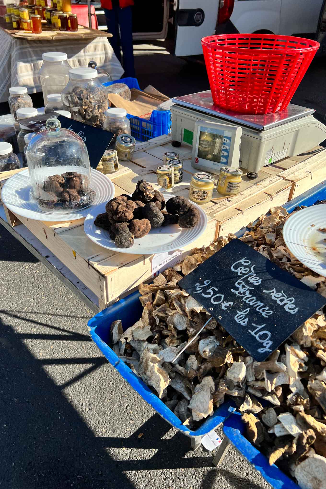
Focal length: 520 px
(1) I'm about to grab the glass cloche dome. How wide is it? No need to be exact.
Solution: Approximately 154 millimeters.
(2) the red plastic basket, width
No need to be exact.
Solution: 281 millimeters, roughly.
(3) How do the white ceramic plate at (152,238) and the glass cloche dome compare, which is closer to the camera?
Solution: Pretty sure it's the white ceramic plate.
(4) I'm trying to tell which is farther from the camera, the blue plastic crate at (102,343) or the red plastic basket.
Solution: The red plastic basket lies farther out.
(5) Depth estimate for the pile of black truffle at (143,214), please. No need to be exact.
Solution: It's 1170 millimeters away.
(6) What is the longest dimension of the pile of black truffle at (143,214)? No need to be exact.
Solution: around 231 millimeters
